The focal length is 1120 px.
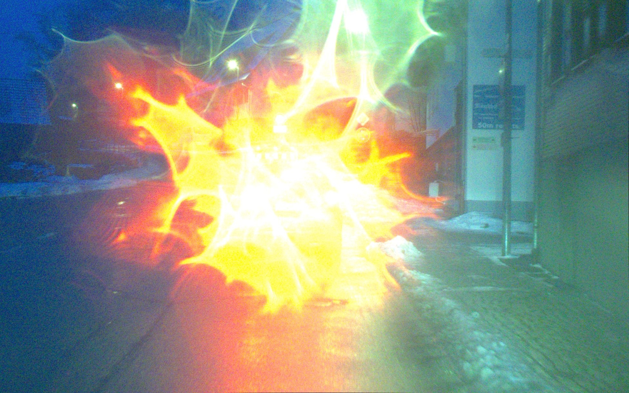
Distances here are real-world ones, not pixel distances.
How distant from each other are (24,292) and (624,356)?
7.89 m

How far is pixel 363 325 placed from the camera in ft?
36.9

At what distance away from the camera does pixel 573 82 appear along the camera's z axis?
14.0m

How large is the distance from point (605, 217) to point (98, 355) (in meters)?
5.58

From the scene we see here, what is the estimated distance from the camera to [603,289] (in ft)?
38.7

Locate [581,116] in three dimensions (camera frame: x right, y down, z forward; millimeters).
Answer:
(3223, -905, 13421)

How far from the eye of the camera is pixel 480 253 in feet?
60.1

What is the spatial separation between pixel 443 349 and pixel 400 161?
93.0ft

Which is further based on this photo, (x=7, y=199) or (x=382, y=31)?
(x=382, y=31)

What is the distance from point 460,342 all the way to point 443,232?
1404 cm

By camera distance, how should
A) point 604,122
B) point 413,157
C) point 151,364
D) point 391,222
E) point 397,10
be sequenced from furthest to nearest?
point 397,10
point 413,157
point 391,222
point 604,122
point 151,364

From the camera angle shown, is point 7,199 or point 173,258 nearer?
point 173,258

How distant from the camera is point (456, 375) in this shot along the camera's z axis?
8.79 metres

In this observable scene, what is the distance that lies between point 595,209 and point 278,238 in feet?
19.9

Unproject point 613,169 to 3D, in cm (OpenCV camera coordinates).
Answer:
(305, -24, 1139)

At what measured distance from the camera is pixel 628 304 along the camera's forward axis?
1067 centimetres

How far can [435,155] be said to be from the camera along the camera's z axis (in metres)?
43.4

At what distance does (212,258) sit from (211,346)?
7665 mm

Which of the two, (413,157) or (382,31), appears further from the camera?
(382,31)

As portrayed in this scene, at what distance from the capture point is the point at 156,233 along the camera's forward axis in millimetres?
23368

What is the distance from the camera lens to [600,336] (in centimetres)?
981

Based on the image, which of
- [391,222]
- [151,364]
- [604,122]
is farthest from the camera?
[391,222]

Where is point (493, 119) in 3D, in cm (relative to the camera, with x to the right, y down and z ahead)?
(425, -171, 2635)
